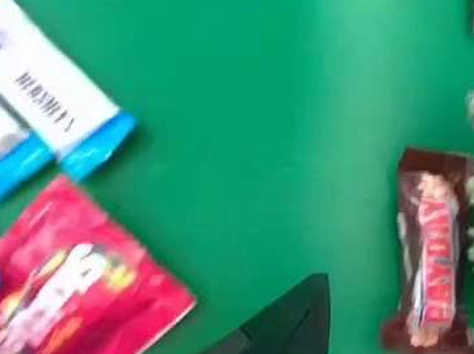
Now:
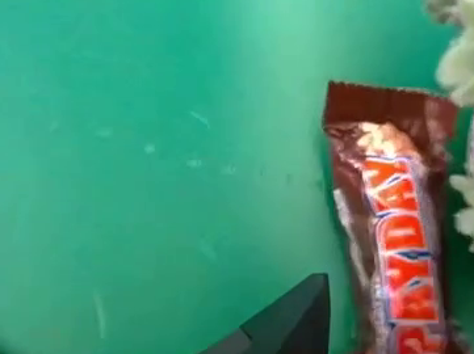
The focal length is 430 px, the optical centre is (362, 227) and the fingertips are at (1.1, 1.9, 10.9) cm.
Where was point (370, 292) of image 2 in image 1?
[413, 281]
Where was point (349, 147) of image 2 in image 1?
[412, 189]
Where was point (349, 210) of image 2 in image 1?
[406, 229]
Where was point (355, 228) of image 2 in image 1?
[408, 241]
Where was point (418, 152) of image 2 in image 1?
[455, 197]
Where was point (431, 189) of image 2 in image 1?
[459, 221]
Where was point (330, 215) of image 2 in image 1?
[392, 229]
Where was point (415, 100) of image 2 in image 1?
[459, 161]
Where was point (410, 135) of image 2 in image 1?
[453, 183]
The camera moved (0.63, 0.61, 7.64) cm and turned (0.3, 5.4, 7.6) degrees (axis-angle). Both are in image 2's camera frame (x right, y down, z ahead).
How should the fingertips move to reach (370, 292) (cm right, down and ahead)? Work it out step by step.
In image 1: (413, 281)
Lens distortion: small, but the shift is too small to rely on once the turn is undone
Depth ≈ 11.4 cm
Right of the camera = (x - centre x) * depth / focal length = (370 - 362) * 11.4 / 430 = 0.2 cm
Down from the camera = (y - centre y) * depth / focal length = (292 - 227) * 11.4 / 430 = 1.7 cm
Offset = (right, down, depth) - fingertips = (0.2, 1.7, 11.4) - (1.1, 1.9, 10.9) = (-0.9, -0.2, 0.5) cm
Between the fingers? yes
